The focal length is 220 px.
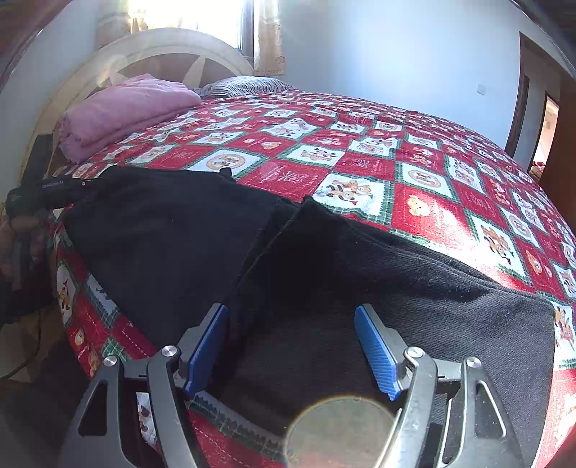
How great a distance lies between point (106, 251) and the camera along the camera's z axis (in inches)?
6.17

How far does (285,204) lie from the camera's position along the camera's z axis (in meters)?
0.171

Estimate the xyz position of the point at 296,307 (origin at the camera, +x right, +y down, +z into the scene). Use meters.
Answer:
(0.004, 0.035, 0.124)

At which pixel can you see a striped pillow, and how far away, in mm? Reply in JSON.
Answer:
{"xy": [245, 86], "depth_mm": 1028}

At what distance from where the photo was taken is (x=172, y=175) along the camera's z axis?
22.6cm

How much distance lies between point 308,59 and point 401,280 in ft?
8.413

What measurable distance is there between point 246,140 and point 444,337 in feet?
1.231

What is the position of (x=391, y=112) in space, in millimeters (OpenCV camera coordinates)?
(448, -597, 772)

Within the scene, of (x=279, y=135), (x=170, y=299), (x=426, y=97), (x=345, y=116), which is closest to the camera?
(x=170, y=299)

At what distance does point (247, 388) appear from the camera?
0.097 metres

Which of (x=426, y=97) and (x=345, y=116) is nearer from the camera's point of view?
(x=345, y=116)

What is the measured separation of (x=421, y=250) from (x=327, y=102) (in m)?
0.866

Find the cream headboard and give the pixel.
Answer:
(162, 54)

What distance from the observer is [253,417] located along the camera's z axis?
0.297ft

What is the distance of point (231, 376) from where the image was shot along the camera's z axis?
0.334 ft

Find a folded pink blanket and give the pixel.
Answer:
(122,108)

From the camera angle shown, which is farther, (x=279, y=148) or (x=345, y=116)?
(x=345, y=116)

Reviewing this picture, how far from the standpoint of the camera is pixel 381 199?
21.6cm

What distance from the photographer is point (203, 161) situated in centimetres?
28.0

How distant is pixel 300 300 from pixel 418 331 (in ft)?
0.237
